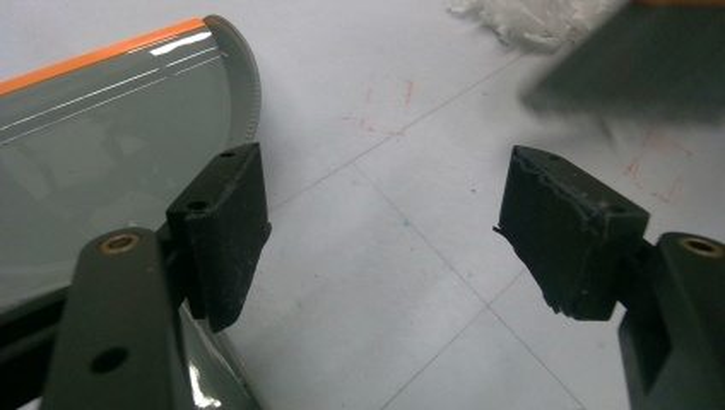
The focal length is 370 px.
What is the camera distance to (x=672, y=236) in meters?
0.072

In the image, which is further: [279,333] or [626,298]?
[279,333]

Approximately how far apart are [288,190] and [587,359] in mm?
147

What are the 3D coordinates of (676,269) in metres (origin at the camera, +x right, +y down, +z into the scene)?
(0.055, 0.011, 0.064)

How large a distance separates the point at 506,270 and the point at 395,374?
67mm

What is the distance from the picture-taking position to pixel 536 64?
23.5 centimetres

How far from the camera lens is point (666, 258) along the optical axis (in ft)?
0.219

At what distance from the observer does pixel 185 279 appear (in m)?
0.079

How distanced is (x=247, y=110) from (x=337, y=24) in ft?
0.332

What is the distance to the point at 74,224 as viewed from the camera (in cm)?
16.0

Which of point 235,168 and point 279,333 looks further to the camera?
point 279,333

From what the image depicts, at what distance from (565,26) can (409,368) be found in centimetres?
25.0

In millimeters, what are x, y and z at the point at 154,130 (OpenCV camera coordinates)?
(-105, -38, 186)

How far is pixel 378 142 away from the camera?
0.641ft

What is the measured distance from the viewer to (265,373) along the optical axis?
0.139 meters

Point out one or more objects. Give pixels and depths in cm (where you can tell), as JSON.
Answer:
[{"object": "brush bristles", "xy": [642, 70]}, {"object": "dustpan", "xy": [105, 144], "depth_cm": 18.0}]

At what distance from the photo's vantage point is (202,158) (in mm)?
180

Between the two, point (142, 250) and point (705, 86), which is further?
point (705, 86)
